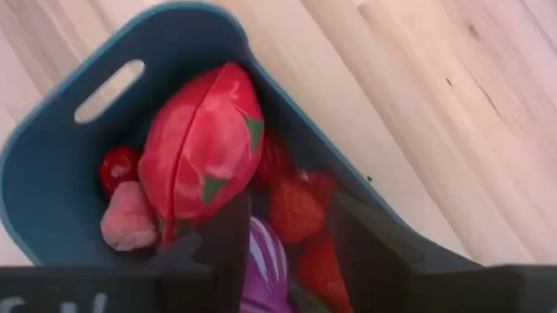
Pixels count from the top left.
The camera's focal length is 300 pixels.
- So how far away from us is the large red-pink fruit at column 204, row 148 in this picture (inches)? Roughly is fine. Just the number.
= 4
